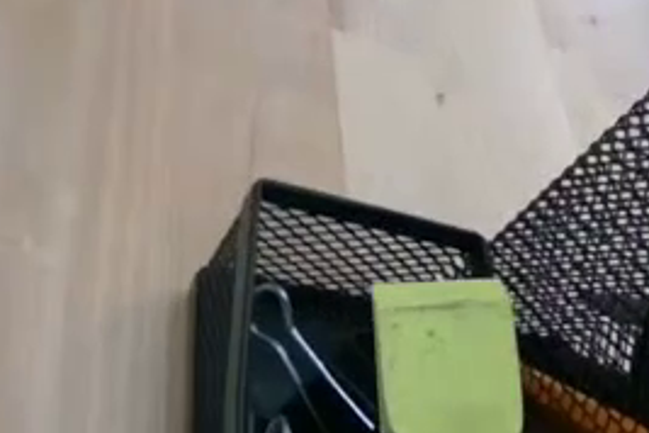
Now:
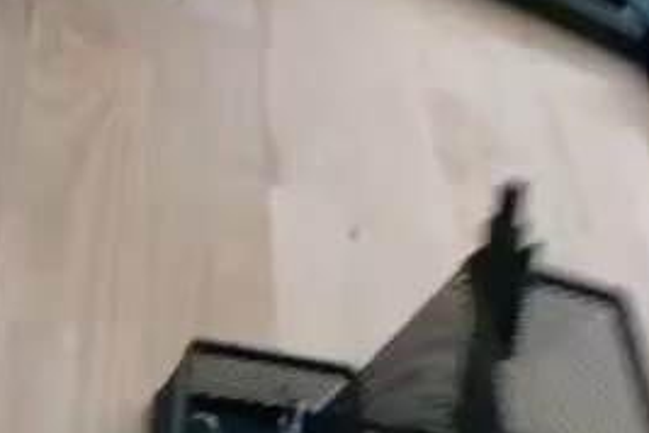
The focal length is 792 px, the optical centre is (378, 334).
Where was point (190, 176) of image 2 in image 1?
[231, 6]
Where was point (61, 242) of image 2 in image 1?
[55, 71]
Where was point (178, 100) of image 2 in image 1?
out of view
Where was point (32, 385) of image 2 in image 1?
[10, 261]
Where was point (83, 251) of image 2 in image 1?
[86, 86]
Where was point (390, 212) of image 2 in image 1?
[482, 77]
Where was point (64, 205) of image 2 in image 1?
[59, 24]
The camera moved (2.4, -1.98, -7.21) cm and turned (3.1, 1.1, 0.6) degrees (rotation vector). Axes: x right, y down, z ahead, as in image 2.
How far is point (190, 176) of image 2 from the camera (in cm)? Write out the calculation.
Same point in image 1: (231, 6)
Lens distortion: small
Corrected for the turn = (231, 6) rotated by (-3.1, -1.1, -0.6) degrees = (215, 56)
Parallax in y = 56 - 176 = -120 px
Pixels from centre = 56 - 334 = -278 px
Depth = (focal length * move down - pixels from centre * move ahead) / parallax = (792 * (-1.98) - (-278) * (-7.21)) / (-120) = (-1568.16 - 2004.38) / (-120) = -3572.54 / (-120) = 29.8 cm
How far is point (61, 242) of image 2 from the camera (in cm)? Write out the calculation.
Same point in image 1: (55, 71)
Lens distortion: small
Corrected for the turn = (55, 71) rotated by (-3.1, -1.1, -0.6) degrees = (40, 119)
Parallax in y = 119 - 242 = -123 px
Pixels from centre = 119 - 334 = -215 px
Depth = (focal length * move down - pixels from centre * move ahead) / parallax = (792 * (-1.98) - (-215) * (-7.21)) / (-123) = (-1568.16 - 1550.15) / (-123) = -3118.31 / (-123) = 25.4 cm
